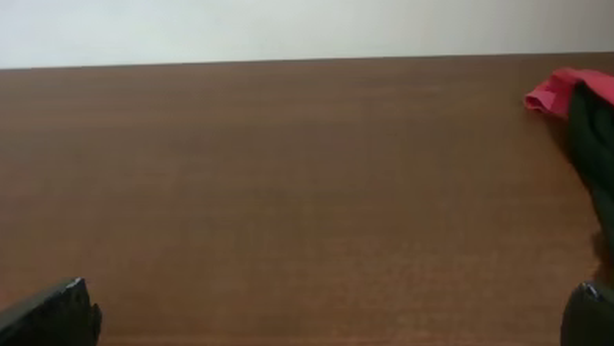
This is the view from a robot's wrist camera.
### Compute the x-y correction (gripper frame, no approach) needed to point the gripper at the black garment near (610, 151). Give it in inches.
Right: 8.6 inches, then down: 4.6 inches

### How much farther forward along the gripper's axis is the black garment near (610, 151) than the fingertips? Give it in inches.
Around 11.0 inches

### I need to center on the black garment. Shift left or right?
Right

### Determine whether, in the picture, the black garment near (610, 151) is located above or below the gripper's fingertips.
Above

